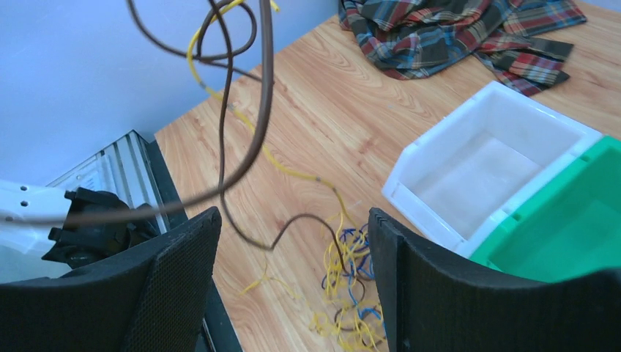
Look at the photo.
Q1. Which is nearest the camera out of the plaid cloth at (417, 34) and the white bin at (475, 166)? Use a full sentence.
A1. Weighing the plaid cloth at (417, 34) against the white bin at (475, 166) for camera distance, the nearer is the white bin.

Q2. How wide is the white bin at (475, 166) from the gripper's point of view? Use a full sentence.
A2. The breadth of the white bin at (475, 166) is about 4.8 in.

